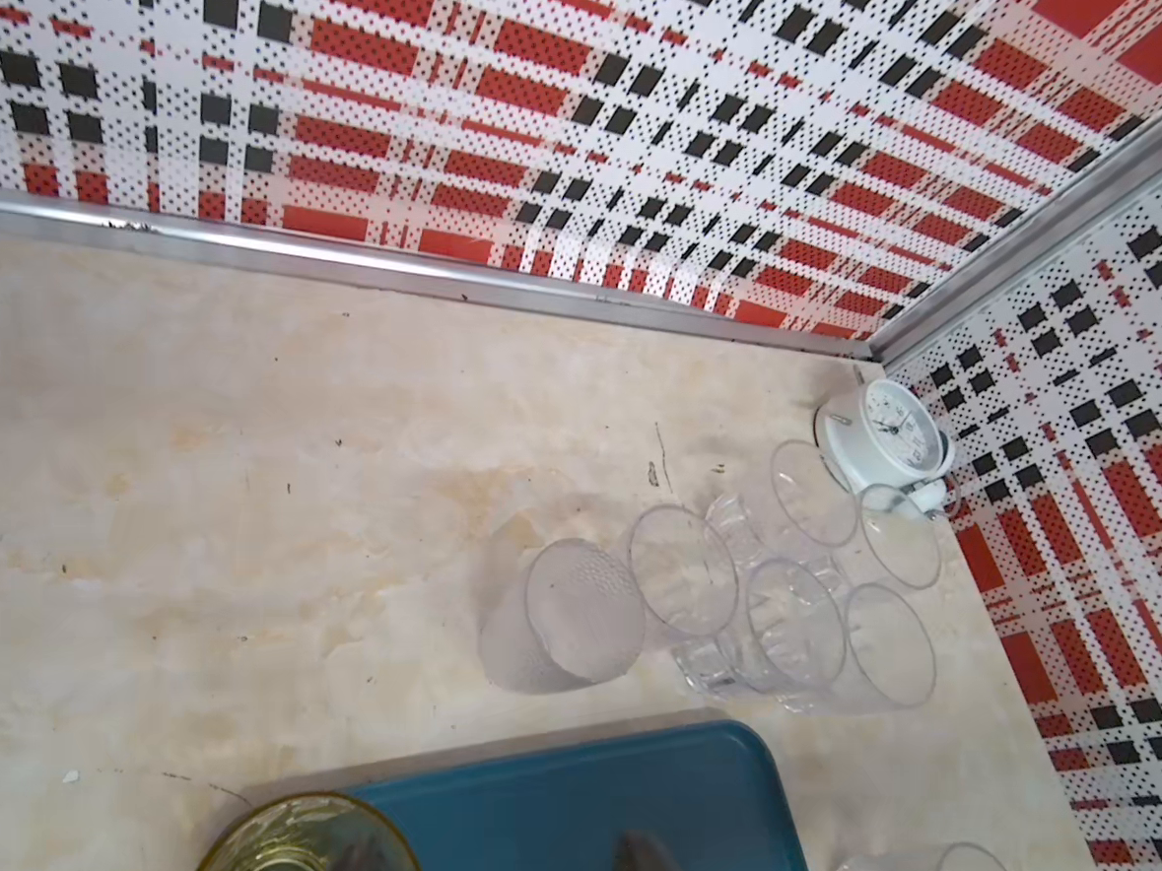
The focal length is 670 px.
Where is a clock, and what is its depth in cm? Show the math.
Location: (881, 440)
Edges: (862, 385), (903, 488)
Apparent size = √((903 − 862)² + (488 − 385)²) = 111 px
Physical size ≈ 10.0 cm
Distance = focal length × physical size / apparent size = 670 × 10.0 / 111 = 60.4 cm
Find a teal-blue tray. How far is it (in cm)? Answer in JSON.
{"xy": [513, 827], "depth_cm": 40.0}
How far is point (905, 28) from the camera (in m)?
0.480
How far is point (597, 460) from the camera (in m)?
0.551
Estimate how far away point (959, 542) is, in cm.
76.8
